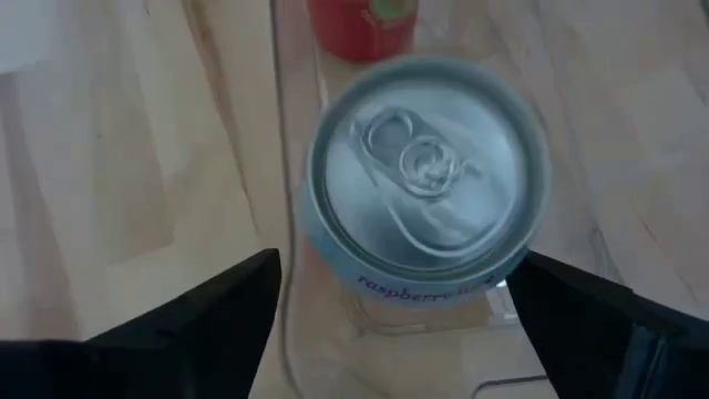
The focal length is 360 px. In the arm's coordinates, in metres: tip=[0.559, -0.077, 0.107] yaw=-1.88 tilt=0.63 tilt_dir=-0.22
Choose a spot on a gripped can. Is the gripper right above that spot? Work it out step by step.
Gripped can: at (427, 184)
Where the gripper would land: (390, 265)
Error right in the picture ≈ 0.008 m
Error up in the picture ≈ 0.014 m
Picture right, in the arm's axes = (cos(yaw), sin(yaw)) = (cos(-1.88), sin(-1.88)) = (-0.304, -0.953)
Picture up, in the arm's axes = (-sin(yaw), cos(yaw)) = (0.953, -0.304)
Move = error right · picture right + error up · picture up = 0.008 · (-0.304, -0.953) + 0.014 · (0.953, -0.304) = (0.011, -0.012) m
Target = tip + move = (0.559, -0.077) + (0.011, -0.012) = (0.570, -0.089) m
Distance to move = √(0.011² + (-0.012)²) = 0.016 m
Lined up (within 0.02 m)? 0.016 < 0.02, so yes
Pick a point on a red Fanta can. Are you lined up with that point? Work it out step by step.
Red Fanta can: at (362, 28)
Where the gripper would land: (390, 265)
Error right in the picture ≈ -0.010 m
Error up in the picture ≈ 0.125 m
Picture right, in the arm's axes = (cos(yaw), sin(yaw)) = (cos(-1.88), sin(-1.88)) = (-0.304, -0.953)
Picture up, in the arm's axes = (-sin(yaw), cos(yaw)) = (0.953, -0.304)
Move = error right · picture right + error up · picture up = -0.010 · (-0.304, -0.953) + 0.125 · (0.953, -0.304) = (0.122, -0.028) m
Target = tip + move = (0.559, -0.077) + (0.122, -0.028) = (0.681, -0.105) m
Distance to move = √(0.122² + (-0.028)²) = 0.125 m
Lined up (within 0.02 m)? 0.125 ≥ 0.02, so no
